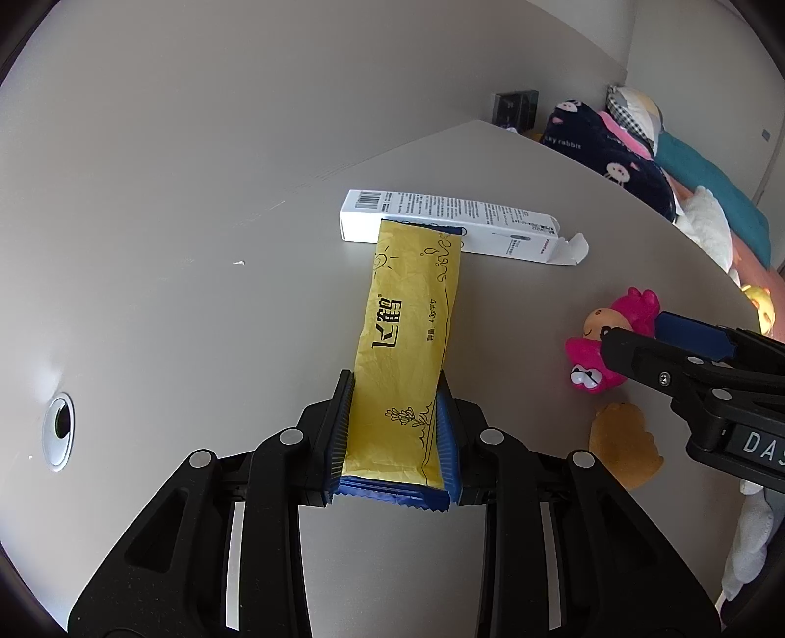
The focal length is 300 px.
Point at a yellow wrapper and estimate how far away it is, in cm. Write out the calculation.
Position in the image: (405, 335)
Edge pixels: (358, 348), (443, 358)
Size in the image = √((443 − 358)² + (358 − 348)²) = 86 px
True size ≈ 3.3 cm
Depth = focal length × true size ÷ size in the image = 300 × 3.3 ÷ 86 = 11.5 cm
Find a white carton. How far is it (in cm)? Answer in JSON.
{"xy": [491, 229], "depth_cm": 17.0}
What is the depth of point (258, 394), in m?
0.136
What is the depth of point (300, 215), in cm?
21.7
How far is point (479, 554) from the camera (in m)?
0.094
